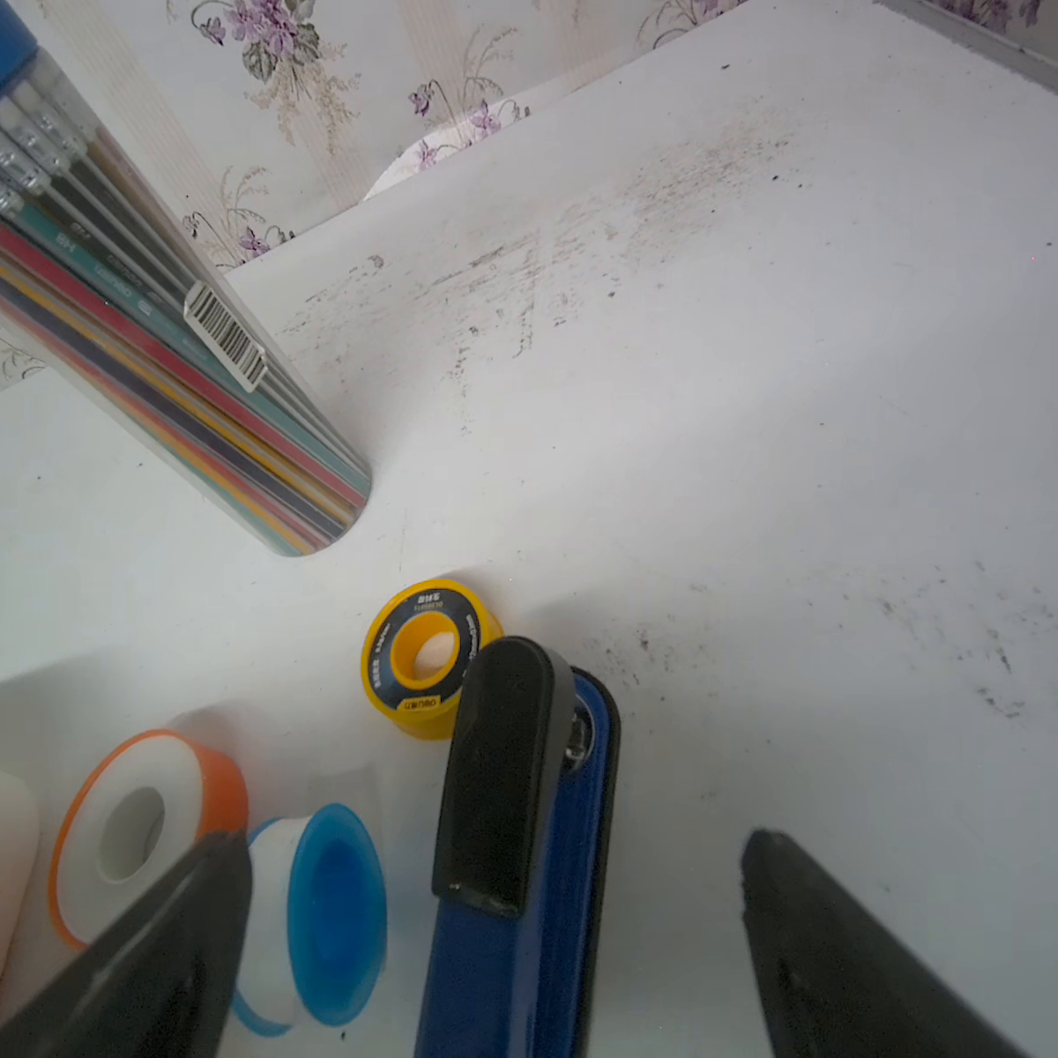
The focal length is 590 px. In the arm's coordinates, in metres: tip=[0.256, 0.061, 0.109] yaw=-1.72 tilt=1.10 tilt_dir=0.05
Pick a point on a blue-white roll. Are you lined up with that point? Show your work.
Blue-white roll: at (326, 907)
Where the gripper would land if it went straight down: (610, 913)
Offset right in the picture ≈ -0.077 m
Offset up in the picture ≈ 0.000 m
Picture right, in the arm's axes = (cos(yaw), sin(yaw)) = (cos(-1.72), sin(-1.72)) = (-0.149, -0.989)
Picture up, in the arm's axes = (-sin(yaw), cos(yaw)) = (0.989, -0.149)
Move = offset right × picture right + offset up × picture up = -0.077 × (-0.149, -0.989) + 0.000 × (0.989, -0.149) = (0.011, 0.076) m
Target = tip + move = (0.256, 0.061) + (0.011, 0.076) = (0.267, 0.137) m
Distance to move = √(0.011² + 0.076²) = 0.077 m
Lined up (within 0.02 m)? 0.077 ≥ 0.02, so no
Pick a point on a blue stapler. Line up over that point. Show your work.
Blue stapler: at (510, 918)
Where the gripper would land if it went straight down: (610, 913)
Offset right in the picture ≈ -0.015 m
Offset up in the picture ≈ -0.004 m
Picture right, in the arm's axes = (cos(yaw), sin(yaw)) = (cos(-1.72), sin(-1.72)) = (-0.149, -0.989)
Picture up, in the arm's axes = (-sin(yaw), cos(yaw)) = (0.989, -0.149)
Move = offset right × picture right + offset up × picture up = -0.015 × (-0.149, -0.989) + (-0.004) × (0.989, -0.149) = (-0.002, 0.015) m
Target = tip + move = (0.256, 0.061) + (-0.002, 0.015) = (0.254, 0.076) m
Distance to move = √((-0.002)² + 0.015²) = 0.015 m
Lined up before the move (within 0.02 m)? 0.015 < 0.02, so yes
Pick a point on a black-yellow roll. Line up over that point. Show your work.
Black-yellow roll: at (421, 654)
Where the gripper would land if it went straight down: (610, 913)
Offset right in the picture ≈ -0.064 m
Offset up in the picture ≈ 0.081 m
Picture right, in the arm's axes = (cos(yaw), sin(yaw)) = (cos(-1.72), sin(-1.72)) = (-0.149, -0.989)
Picture up, in the arm's axes = (-sin(yaw), cos(yaw)) = (0.989, -0.149)
Move = offset right × picture right + offset up × picture up = -0.064 × (-0.149, -0.989) + 0.081 × (0.989, -0.149) = (0.090, 0.051) m
Target = tip + move = (0.256, 0.061) + (0.090, 0.051) = (0.346, 0.112) m
Distance to move = √(0.090² + 0.051²) = 0.103 m
Lined up before the move (within 0.02 m)? 0.103 ≥ 0.02, so no
